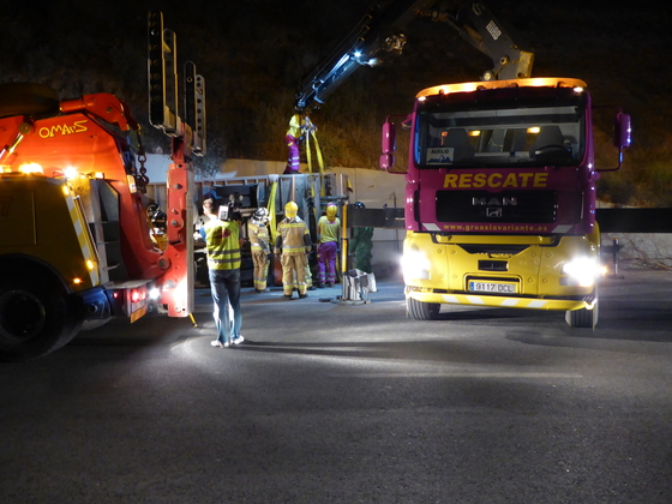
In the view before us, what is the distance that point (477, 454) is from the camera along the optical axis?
162 inches

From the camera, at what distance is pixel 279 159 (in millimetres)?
20415

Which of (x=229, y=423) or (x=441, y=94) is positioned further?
(x=441, y=94)

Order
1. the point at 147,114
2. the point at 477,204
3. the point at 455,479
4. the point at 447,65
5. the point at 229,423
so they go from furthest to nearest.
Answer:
the point at 447,65, the point at 147,114, the point at 477,204, the point at 229,423, the point at 455,479

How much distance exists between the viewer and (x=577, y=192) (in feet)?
24.8

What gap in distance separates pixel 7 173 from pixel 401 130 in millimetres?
17430

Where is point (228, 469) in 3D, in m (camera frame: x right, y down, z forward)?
(-0.65, 1.31, 3.89)

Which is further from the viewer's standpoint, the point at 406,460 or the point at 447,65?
the point at 447,65

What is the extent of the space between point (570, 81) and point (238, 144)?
14673 mm

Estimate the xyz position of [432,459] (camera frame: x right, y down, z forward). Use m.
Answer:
(0.59, 1.28, 4.03)

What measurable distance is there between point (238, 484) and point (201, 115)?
581cm

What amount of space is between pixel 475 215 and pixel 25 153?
573 cm

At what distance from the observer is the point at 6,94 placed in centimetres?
807

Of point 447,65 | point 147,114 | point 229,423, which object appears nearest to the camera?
point 229,423

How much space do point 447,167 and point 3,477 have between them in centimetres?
590

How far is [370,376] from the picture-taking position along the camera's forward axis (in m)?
6.02

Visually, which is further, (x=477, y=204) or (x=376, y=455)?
(x=477, y=204)

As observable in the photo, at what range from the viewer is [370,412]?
4.96m

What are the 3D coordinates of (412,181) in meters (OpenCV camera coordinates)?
(0.97, -0.90, 8.23)

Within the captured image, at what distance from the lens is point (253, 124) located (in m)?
21.6

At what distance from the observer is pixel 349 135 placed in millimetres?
20843

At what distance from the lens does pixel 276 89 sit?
23.3 m

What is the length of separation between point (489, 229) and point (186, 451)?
487cm
